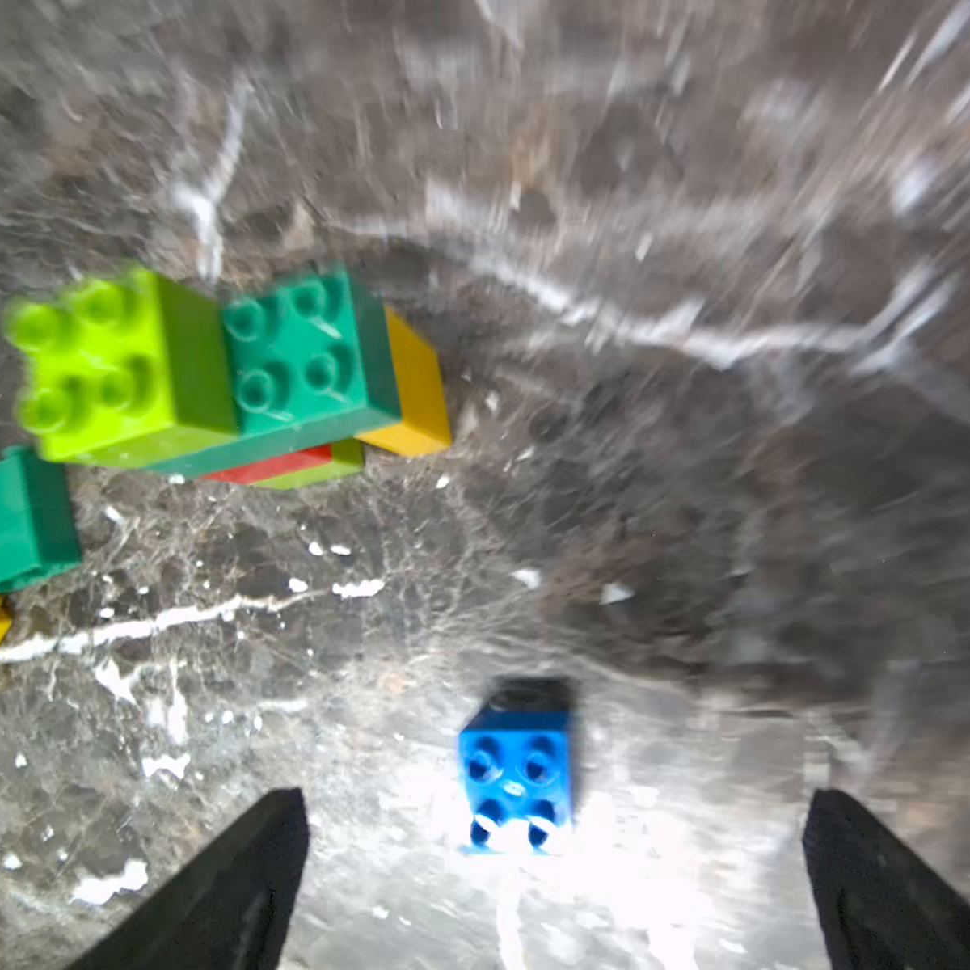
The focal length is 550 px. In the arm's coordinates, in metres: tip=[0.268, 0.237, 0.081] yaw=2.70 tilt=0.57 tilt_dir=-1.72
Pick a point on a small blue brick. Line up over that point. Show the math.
Small blue brick: at (517, 769)
Where the gripper would land: (598, 692)
Gap right in the picture ≈ -0.020 m
Gap up in the picture ≈ -0.016 m
Picture right, in the arm's axes = (cos(yaw), sin(yaw)) = (cos(2.70), sin(2.70)) = (-0.904, 0.427)
Picture up, in the arm's axes = (-sin(yaw), cos(yaw)) = (-0.427, -0.904)
Move = gap right · picture right + gap up · picture up = -0.020 · (-0.904, 0.427) + (-0.016) · (-0.427, -0.904) = (0.025, 0.006) m
Goal = tip + move = (0.268, 0.237) + (0.025, 0.006) = (0.293, 0.243) m
Distance to move = √(0.025² + 0.006²) = 0.026 m
Lined up before moving (within 0.02 m)? 0.026 ≥ 0.02, so no
